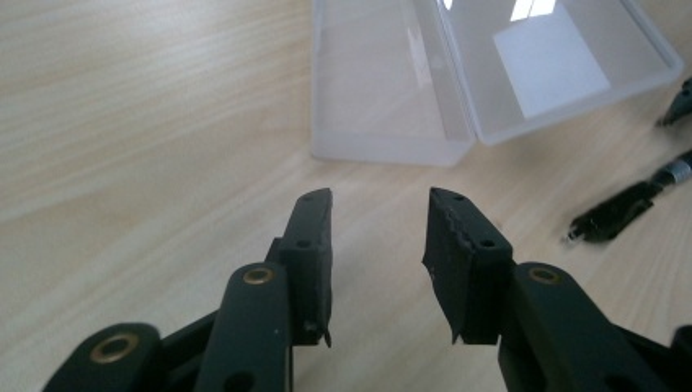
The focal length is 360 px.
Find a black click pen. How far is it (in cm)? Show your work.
Position in the image: (596, 226)
Endpoints: (625, 189), (641, 214)
Size in the image = √((641 - 625)² + (214 - 189)²) = 30 px
Actual size ≈ 1.3 cm
Depth = focal length × actual size / size in the image = 360 × 1.3 / 30 = 15.6 cm
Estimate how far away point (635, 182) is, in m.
0.187
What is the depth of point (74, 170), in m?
0.136
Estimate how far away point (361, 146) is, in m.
0.156
